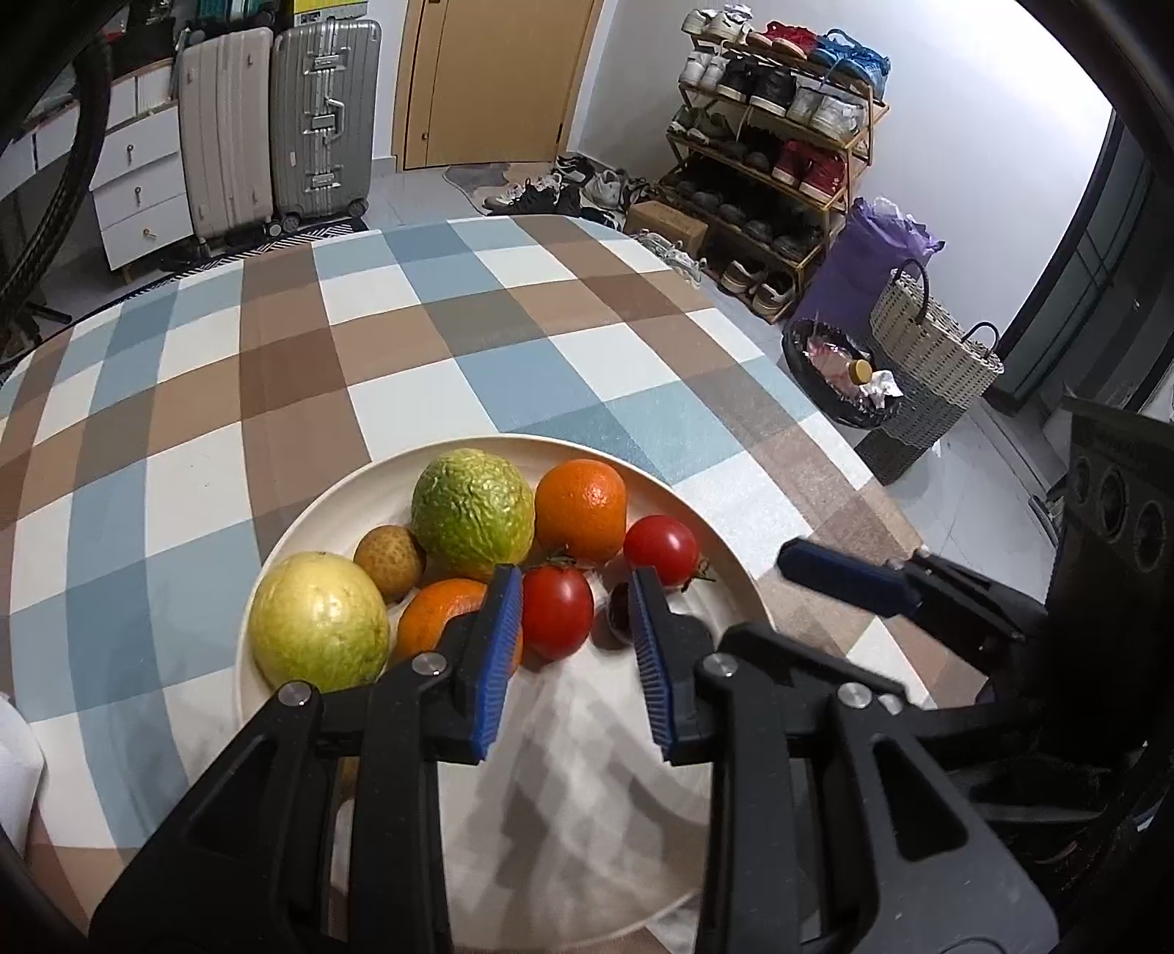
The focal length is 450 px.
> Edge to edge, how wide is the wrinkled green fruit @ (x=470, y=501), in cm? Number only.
4.3
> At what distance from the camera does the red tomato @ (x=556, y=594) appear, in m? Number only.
0.147
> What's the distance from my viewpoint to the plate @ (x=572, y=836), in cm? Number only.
11.7
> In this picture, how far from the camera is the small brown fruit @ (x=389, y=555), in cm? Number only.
14.5
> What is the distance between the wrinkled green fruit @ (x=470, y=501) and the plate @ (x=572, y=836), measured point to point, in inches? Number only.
5.0
